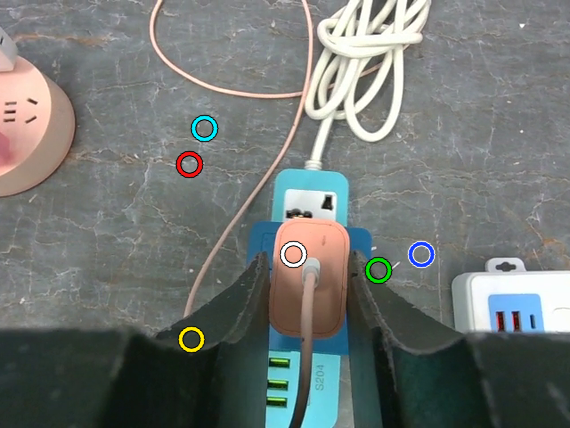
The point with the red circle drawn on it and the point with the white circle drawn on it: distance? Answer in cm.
17.7cm.
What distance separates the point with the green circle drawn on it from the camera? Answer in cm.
26.7cm.
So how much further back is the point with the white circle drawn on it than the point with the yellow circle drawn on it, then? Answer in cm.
6.8cm.
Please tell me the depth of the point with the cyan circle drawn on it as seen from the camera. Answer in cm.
29.7cm.
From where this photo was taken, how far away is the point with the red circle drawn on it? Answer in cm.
29.1cm.
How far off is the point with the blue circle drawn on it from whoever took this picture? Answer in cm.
26.8cm.
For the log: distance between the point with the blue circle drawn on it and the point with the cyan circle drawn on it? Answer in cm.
18.6cm.
